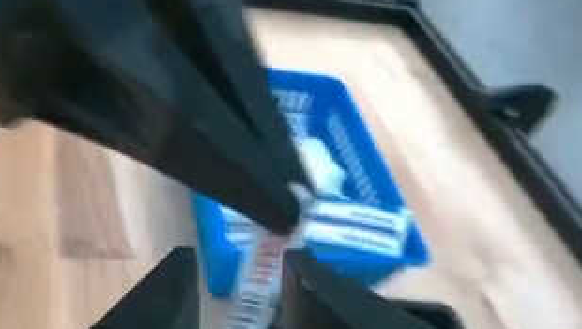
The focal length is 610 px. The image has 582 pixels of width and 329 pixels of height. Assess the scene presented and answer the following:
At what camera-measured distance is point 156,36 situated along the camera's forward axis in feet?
0.401

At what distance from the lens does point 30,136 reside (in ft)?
1.156

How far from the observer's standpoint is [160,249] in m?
0.330

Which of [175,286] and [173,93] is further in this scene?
[173,93]

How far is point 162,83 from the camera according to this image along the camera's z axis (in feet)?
0.395

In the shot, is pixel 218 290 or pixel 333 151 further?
pixel 333 151

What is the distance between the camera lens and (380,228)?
0.328m

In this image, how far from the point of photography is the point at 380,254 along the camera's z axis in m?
0.313

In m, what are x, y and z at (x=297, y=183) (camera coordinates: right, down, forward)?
(0.001, 0.004, 0.136)

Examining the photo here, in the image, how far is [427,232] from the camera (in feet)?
1.399

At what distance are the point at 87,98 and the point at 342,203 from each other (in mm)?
220

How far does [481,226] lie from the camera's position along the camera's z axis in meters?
0.455

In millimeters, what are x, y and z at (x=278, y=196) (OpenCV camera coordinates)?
(-3, 7, 132)

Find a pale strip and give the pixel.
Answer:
(243, 320)

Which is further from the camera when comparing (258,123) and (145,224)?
(145,224)

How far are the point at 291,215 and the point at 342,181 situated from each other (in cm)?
24.9

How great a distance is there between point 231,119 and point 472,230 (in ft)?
1.150

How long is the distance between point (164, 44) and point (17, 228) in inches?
8.78
